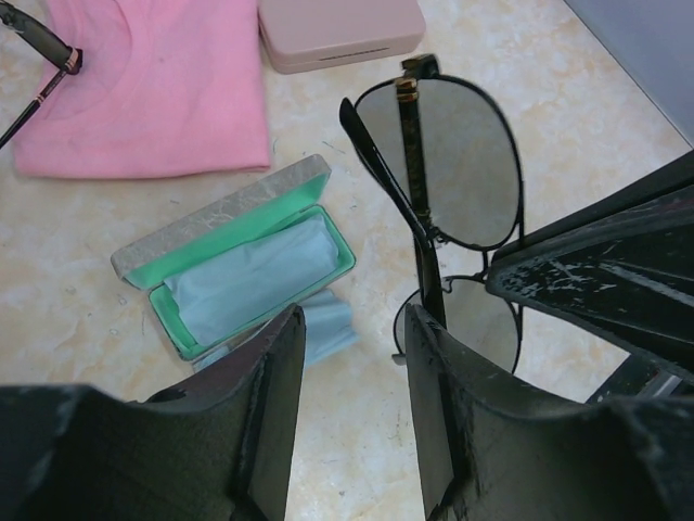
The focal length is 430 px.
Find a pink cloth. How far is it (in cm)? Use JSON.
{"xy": [165, 102], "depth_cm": 35.9}
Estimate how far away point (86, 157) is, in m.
0.340
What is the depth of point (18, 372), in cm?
30.7
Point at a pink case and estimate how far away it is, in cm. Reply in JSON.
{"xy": [309, 35], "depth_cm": 39.9}
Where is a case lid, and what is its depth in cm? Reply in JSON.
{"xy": [236, 217], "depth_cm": 28.5}
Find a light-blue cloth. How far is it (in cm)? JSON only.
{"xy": [240, 284], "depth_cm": 34.8}
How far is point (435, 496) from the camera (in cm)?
9.6
